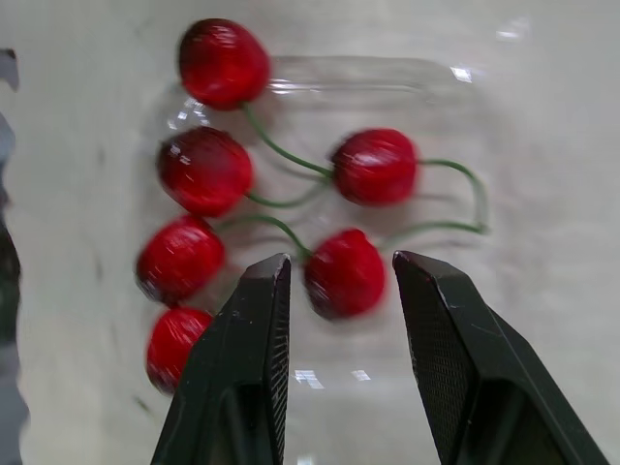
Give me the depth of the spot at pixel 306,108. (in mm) About 144 mm.
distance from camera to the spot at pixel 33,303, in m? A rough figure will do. About 0.14 m.
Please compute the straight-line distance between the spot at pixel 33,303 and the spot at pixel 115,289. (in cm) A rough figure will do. About 3 cm.
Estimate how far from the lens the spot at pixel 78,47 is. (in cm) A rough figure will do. About 15 cm.
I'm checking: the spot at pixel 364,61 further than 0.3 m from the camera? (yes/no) No.
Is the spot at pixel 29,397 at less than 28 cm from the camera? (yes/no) Yes.
